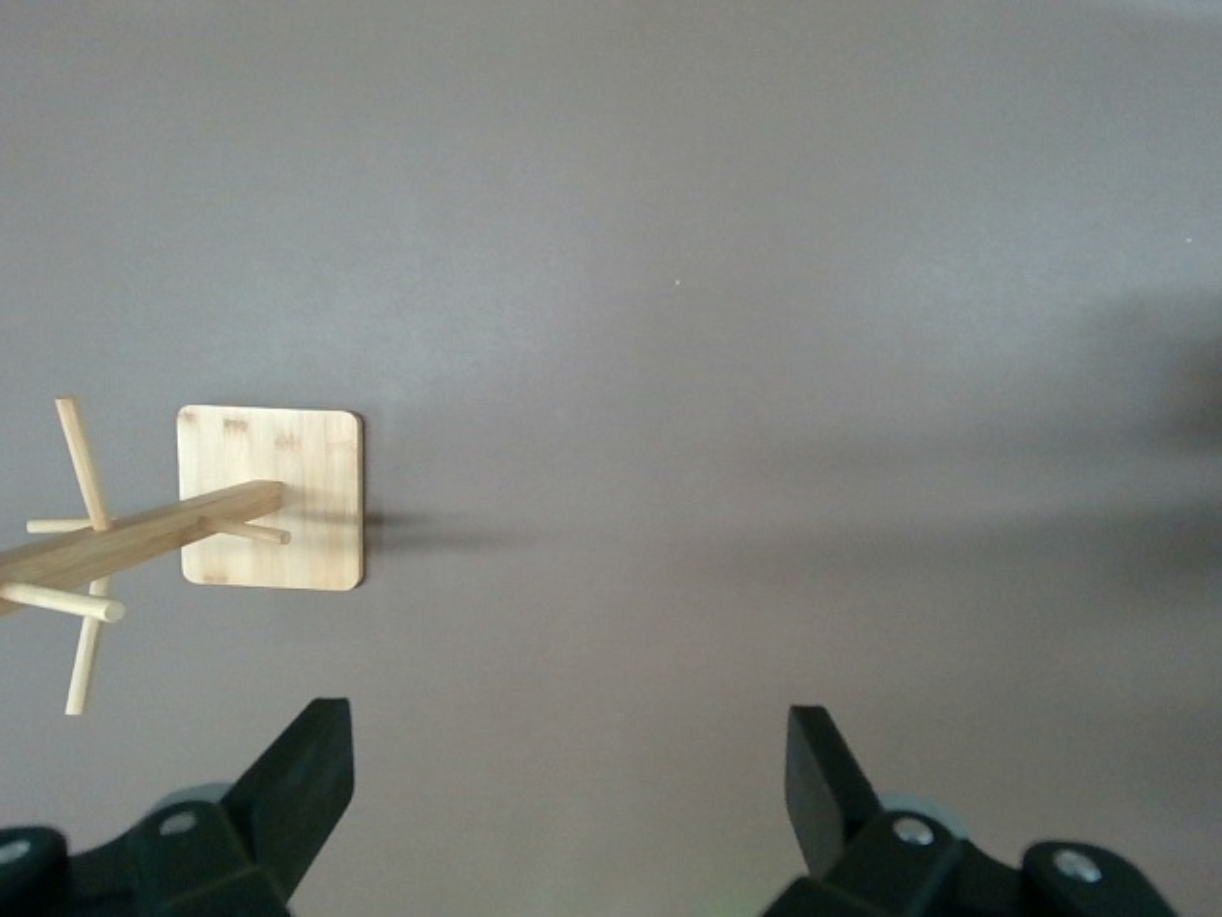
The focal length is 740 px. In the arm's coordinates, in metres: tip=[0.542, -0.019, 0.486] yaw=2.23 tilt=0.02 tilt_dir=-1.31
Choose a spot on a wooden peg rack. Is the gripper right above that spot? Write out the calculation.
Wooden peg rack: at (184, 526)
Going straight down, the gripper lands at: (617, 492)
Offset right in the image ≈ -0.294 m
Offset up in the image ≈ 0.000 m
Image right, in the arm's axes = (cos(yaw), sin(yaw)) = (cos(2.23), sin(2.23)) = (-0.612, 0.790)
Image up, in the arm's axes = (-sin(yaw), cos(yaw)) = (-0.790, -0.612)
Move = offset right * image right + offset up * image up = -0.294 * (-0.612, 0.790) + 0.000 * (-0.790, -0.612) = (0.180, -0.232) m
Goal = tip + move = (0.542, -0.019) + (0.180, -0.232) = (0.722, -0.251) m
Distance to move = sqrt(0.180^2 + (-0.232)^2) = 0.294 m
Lined up (within 0.02 m)? 0.294 >= 0.02, so no
